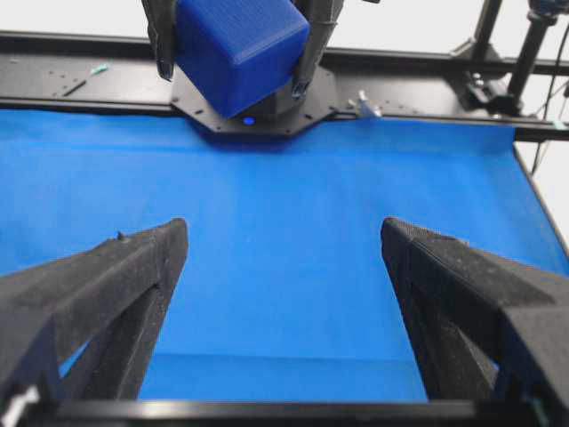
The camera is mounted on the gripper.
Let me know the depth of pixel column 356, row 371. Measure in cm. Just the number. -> 43.6
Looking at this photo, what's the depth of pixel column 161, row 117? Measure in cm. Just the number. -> 66.3
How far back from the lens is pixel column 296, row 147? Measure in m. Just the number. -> 0.640
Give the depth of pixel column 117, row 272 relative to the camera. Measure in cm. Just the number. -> 11.7
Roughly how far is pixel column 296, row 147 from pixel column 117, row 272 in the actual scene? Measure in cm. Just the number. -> 53.3
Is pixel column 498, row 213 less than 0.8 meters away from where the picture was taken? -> yes
